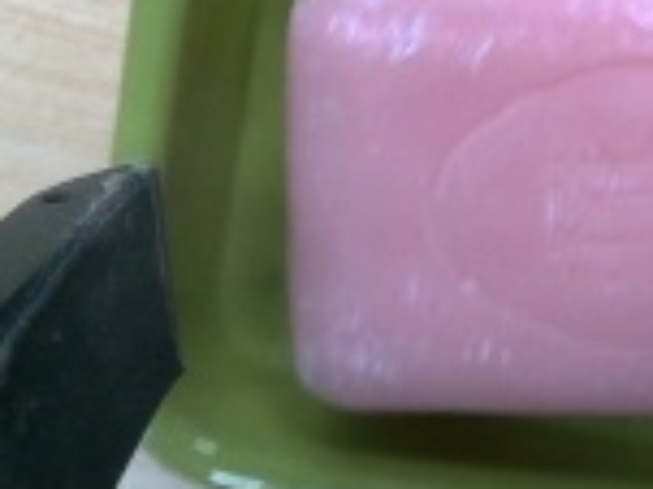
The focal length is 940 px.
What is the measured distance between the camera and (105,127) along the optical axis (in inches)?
5.95

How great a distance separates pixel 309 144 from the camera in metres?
0.101

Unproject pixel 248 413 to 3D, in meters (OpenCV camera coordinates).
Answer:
(-0.009, 0.021, 0.126)

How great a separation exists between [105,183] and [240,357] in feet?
0.148

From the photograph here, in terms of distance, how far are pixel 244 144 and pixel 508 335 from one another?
0.163 feet

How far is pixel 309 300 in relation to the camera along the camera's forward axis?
0.105 metres

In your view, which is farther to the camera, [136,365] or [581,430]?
[581,430]

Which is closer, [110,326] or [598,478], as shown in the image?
[110,326]

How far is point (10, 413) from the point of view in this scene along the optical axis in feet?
0.231

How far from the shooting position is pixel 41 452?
0.245ft

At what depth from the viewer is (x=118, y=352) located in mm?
88

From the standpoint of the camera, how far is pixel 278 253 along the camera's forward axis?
0.443 ft

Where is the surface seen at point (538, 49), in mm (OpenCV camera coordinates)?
(21, -20, 92)

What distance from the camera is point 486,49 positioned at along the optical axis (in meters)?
0.093

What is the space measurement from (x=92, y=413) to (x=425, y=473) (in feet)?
0.167

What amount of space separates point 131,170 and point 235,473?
4.5cm

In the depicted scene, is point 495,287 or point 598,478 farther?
point 598,478

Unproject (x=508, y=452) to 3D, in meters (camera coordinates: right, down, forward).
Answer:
(0.024, 0.027, 0.124)

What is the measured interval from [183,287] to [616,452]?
2.41 inches

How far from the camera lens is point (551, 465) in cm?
12.3

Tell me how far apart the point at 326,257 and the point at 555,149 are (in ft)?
0.089
